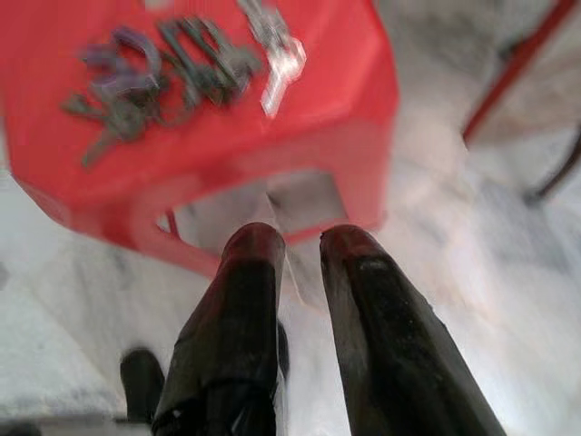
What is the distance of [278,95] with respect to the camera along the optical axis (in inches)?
8.74

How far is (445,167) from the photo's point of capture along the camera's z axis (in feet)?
2.114

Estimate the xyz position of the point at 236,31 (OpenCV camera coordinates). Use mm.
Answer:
(-33, -117, 232)

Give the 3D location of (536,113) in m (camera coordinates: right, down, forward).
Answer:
(0.211, -0.087, 0.311)

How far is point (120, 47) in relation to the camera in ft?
0.794

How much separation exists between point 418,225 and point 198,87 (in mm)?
510

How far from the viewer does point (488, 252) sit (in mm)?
618

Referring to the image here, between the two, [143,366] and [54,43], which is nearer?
[54,43]

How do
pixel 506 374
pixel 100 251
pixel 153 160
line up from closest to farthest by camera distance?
pixel 153 160 → pixel 506 374 → pixel 100 251

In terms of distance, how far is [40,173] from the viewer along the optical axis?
239mm

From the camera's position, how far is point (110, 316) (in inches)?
26.70

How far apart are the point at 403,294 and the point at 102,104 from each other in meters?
0.233

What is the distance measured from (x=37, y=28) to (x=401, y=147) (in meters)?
0.552

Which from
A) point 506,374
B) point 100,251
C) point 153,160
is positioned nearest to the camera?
point 153,160

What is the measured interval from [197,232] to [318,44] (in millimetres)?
508

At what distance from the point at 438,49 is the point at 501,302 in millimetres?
461

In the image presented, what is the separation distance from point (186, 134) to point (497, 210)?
58.1 cm

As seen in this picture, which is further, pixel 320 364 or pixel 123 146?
pixel 320 364

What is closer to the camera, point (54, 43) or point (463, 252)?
point (54, 43)

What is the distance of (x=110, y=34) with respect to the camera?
244 millimetres

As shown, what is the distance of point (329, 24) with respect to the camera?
0.746ft

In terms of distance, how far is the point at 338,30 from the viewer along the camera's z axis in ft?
0.742

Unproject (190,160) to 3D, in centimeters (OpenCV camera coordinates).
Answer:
(-6.0, -3.3, 22.1)
